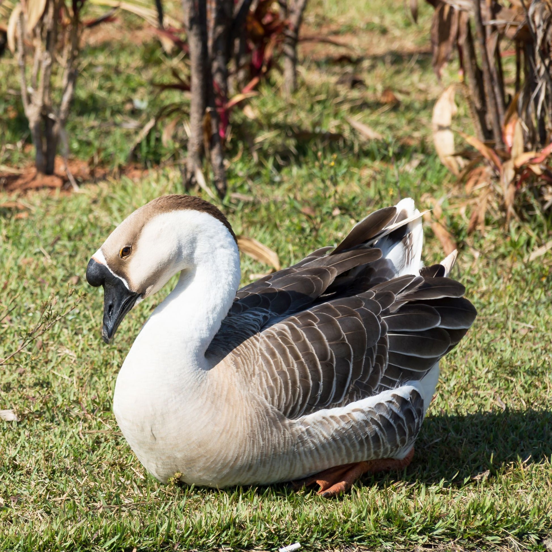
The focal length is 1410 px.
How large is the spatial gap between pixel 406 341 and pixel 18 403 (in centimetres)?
217

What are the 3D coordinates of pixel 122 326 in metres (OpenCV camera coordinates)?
(-1.00, 0.32, 9.13)

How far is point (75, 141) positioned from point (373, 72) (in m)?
4.70

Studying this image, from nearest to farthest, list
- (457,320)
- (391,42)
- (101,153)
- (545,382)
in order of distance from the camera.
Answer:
(457,320), (545,382), (101,153), (391,42)

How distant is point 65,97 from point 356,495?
19.5 feet

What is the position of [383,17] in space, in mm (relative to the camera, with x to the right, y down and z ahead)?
(1511, -3616, 19703)

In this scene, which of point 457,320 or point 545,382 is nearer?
point 457,320

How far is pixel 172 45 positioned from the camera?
50.1 feet

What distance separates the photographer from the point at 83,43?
1723 centimetres

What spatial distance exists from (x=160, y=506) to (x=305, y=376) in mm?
864

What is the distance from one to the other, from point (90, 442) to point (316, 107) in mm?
8011

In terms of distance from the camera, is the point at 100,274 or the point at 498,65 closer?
the point at 100,274

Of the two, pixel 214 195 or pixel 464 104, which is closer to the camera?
pixel 214 195

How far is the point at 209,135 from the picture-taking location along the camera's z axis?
11258 millimetres

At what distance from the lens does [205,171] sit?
37.6ft

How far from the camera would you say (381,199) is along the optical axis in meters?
11.2

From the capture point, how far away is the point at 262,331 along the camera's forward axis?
6.63 meters

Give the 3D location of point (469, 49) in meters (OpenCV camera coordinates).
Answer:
(1.47, -1.72, 10.67)

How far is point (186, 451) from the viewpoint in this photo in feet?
19.5

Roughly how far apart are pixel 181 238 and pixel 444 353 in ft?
5.34

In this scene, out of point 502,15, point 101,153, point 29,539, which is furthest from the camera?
point 101,153

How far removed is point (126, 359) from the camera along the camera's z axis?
6242mm

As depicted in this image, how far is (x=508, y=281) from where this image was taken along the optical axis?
32.8ft
